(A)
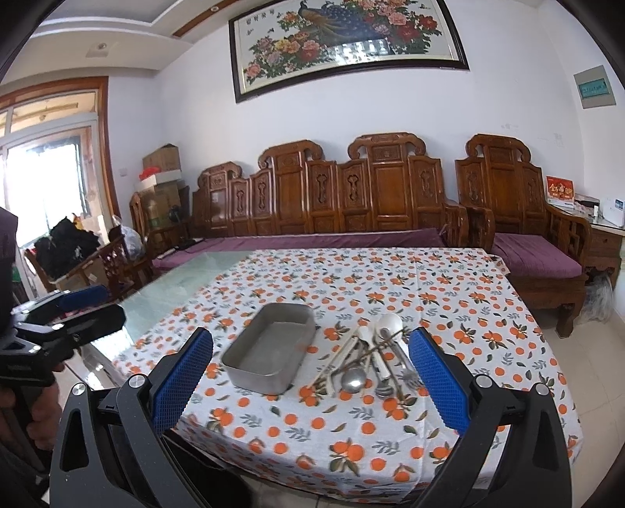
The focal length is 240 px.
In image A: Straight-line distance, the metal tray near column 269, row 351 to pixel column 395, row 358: 249 millimeters.
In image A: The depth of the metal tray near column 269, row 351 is 465 millimeters.
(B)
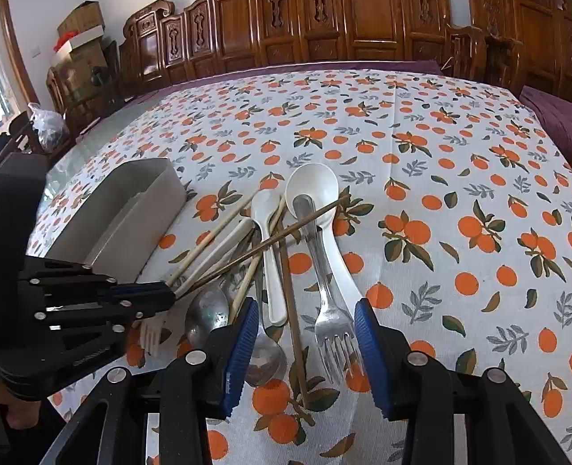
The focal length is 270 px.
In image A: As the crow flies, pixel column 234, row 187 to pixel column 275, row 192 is 416 millimeters.
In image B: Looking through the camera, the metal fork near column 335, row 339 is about 176 millimeters away.
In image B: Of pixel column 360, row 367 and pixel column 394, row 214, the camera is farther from pixel column 394, row 214.
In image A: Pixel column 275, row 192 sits 1757 millimeters from the camera.
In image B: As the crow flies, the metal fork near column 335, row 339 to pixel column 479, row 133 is 364 millimeters.
